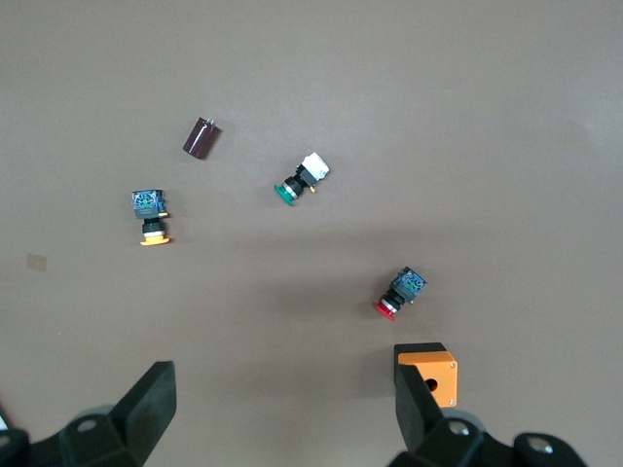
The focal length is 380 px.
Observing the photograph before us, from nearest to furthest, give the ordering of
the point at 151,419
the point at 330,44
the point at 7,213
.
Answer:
the point at 151,419 < the point at 330,44 < the point at 7,213

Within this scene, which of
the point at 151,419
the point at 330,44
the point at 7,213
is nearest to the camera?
the point at 151,419

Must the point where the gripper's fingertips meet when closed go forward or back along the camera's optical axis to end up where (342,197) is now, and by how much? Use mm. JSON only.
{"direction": "forward", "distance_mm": 390}

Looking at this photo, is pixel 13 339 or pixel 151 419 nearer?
pixel 151 419

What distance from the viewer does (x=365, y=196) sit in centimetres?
55.4

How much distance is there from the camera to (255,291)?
57.7 centimetres

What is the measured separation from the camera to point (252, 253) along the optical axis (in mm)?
567

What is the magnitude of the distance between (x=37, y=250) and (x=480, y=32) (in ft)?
2.36

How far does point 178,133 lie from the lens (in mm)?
538

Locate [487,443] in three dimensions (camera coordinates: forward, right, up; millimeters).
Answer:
(103, 48, -58)

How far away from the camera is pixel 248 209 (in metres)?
0.56

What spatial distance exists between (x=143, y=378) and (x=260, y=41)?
50.0 cm

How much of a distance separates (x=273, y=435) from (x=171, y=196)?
16.43 inches

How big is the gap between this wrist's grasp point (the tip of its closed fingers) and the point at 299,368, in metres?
0.46

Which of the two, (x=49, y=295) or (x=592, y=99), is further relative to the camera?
(x=49, y=295)

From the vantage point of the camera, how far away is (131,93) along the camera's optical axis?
529 mm

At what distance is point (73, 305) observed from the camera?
0.58m

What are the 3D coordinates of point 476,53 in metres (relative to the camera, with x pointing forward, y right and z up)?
(0.522, 0.227, 0.255)

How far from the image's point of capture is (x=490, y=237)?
564mm

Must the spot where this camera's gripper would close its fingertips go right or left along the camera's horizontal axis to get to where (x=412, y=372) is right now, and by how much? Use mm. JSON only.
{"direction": "right", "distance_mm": 47}

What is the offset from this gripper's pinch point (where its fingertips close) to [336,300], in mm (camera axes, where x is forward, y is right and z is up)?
(416, 45, -40)

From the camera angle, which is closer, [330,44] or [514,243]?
[330,44]

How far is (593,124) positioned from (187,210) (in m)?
0.60

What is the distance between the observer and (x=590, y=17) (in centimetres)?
51.5

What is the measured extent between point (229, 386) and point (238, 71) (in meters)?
0.48

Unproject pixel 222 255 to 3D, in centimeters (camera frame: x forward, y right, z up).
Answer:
(56.7, -13.8, -3.1)

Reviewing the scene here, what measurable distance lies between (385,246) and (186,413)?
0.42 m
